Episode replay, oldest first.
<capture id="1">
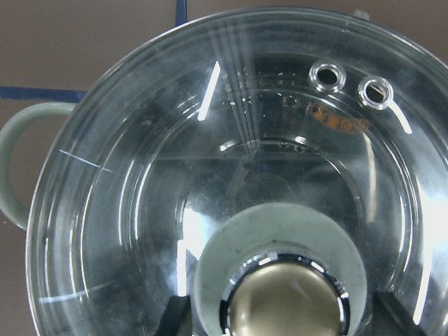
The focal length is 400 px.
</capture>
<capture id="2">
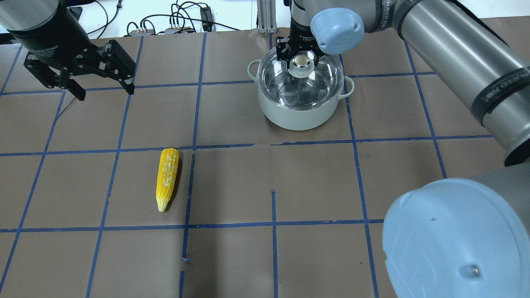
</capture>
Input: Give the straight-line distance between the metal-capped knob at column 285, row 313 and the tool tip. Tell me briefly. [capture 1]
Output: The metal-capped knob at column 285, row 313 lies roughly 30 mm from the fingertips.
